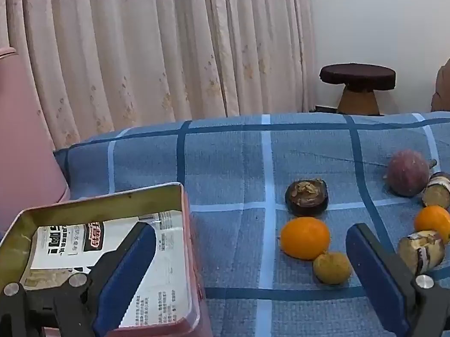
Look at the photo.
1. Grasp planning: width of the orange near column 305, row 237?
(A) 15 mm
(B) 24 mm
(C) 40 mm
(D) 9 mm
(C) 40 mm
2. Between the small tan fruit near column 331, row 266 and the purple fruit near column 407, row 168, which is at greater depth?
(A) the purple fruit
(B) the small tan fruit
(A) the purple fruit
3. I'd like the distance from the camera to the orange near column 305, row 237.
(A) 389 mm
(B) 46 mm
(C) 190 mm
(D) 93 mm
(C) 190 mm
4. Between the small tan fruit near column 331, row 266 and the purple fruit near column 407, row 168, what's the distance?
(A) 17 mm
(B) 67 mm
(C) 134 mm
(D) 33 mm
(C) 134 mm
